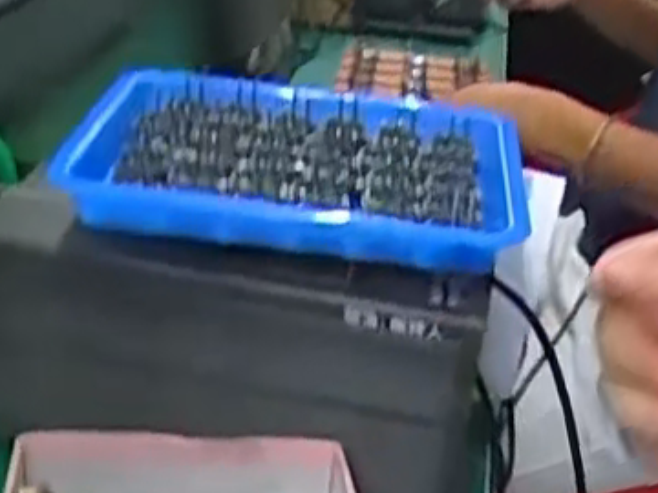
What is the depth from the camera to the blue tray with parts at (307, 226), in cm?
57.1
